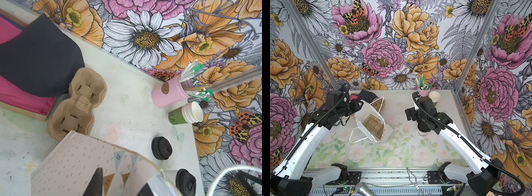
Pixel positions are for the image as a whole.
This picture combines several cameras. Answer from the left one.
Query: To aim at the black lid at pixel <185, 183>, where should the TCP go, across and up or down? (in meters)
Result: Move 0.219 m to the right and 0.304 m down to align with the black lid at pixel <185, 183>.
Query: what's the forward distance to the black lid at pixel <185, 183> from the fingertips along the tool axis
(in meters)
Result: Close to 0.182 m.
